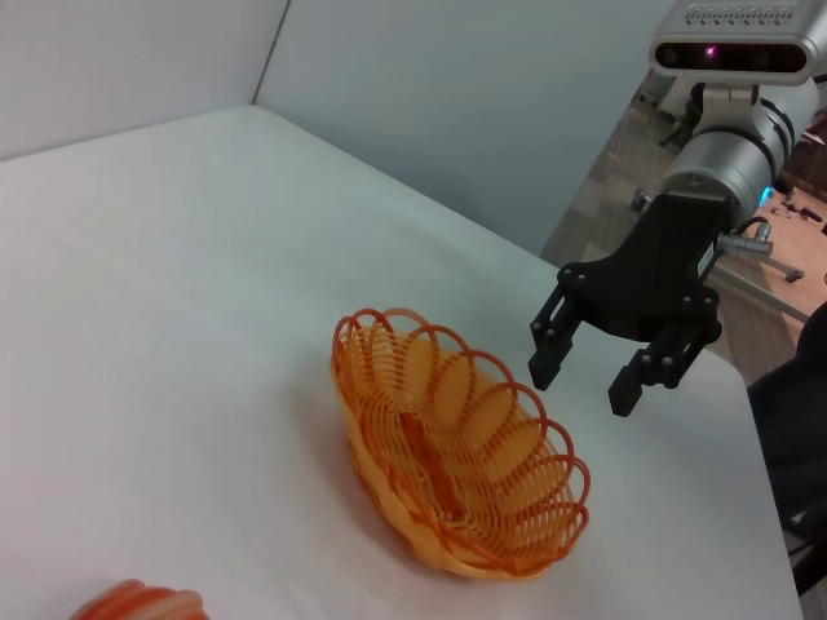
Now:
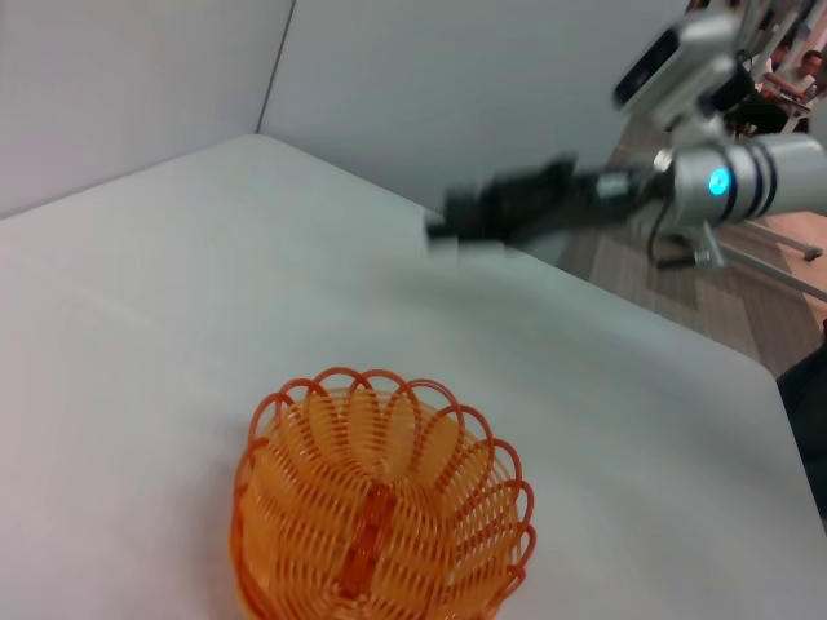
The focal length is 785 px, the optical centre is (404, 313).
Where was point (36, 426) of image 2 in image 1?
[19, 358]
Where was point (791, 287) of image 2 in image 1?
[770, 306]
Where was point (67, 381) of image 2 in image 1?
[52, 319]
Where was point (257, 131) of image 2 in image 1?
[253, 102]
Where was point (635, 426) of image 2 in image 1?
[604, 410]
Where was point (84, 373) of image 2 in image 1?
[68, 314]
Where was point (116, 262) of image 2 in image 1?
[106, 213]
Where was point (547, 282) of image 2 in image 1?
[529, 270]
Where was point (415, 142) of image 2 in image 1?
[409, 126]
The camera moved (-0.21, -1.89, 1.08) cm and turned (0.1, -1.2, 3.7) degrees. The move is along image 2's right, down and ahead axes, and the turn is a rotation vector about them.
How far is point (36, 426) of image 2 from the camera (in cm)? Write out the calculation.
Same point in image 1: (19, 358)
Lens distortion: small
With the camera's turn undone = (19, 358) rotated by (-0.1, 1.2, -3.7) degrees = (43, 383)
Parallax in y = 383 - 426 = -43 px
Pixels from centre = 383 - 313 = 70 px
Depth = (focal length * move down - pixels from centre * move ahead) / parallax = (785 * (-1.89) - 70 * 1.08) / (-43) = (-1483.65 - 75.6) / (-43) = -1559.25 / (-43) = 36.3 cm
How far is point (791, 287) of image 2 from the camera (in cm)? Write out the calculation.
Same point in image 1: (770, 306)
Lens distortion: small
With the camera's turn undone = (770, 306) rotated by (-0.1, 1.2, -3.7) degrees = (789, 283)
Parallax in y = 283 - 287 = -4 px, too small to triangulate
Depth: about 330.5 cm
